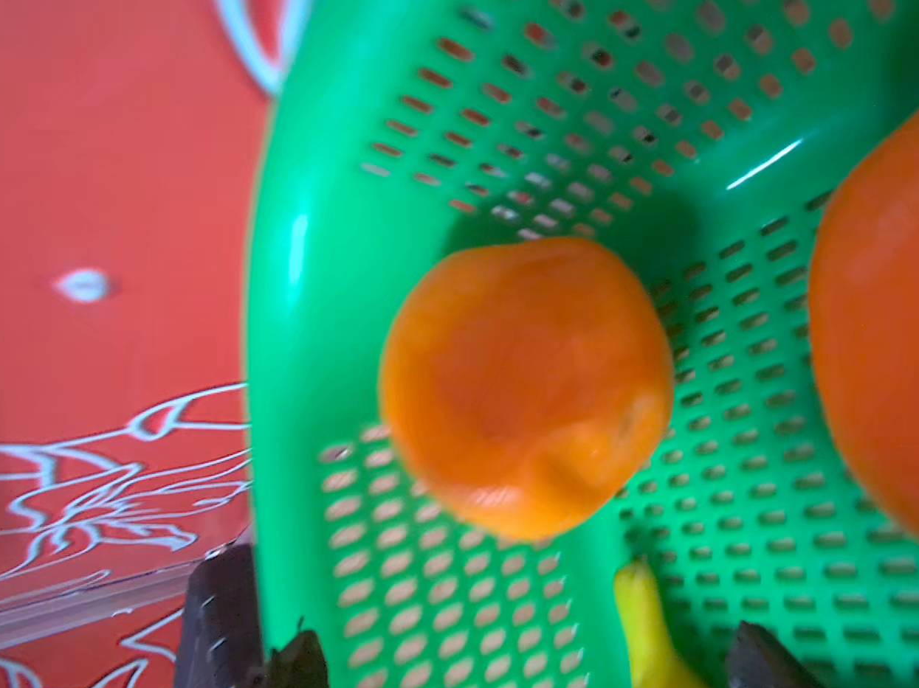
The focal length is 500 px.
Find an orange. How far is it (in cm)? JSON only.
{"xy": [525, 363], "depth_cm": 11.0}
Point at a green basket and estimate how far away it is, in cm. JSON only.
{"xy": [644, 96], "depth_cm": 11.0}
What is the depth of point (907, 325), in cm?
6.7
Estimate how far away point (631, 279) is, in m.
0.123
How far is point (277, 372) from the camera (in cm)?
13.9
